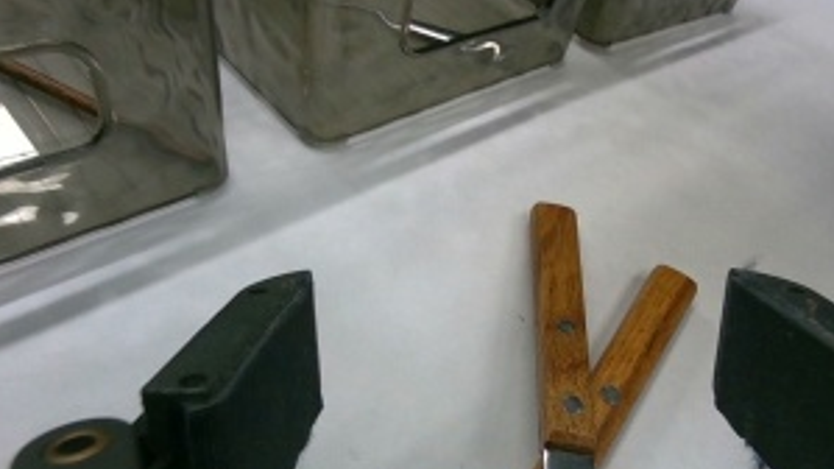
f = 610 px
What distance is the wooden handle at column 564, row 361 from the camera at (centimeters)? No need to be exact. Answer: 16
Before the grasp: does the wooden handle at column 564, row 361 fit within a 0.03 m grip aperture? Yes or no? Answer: Yes
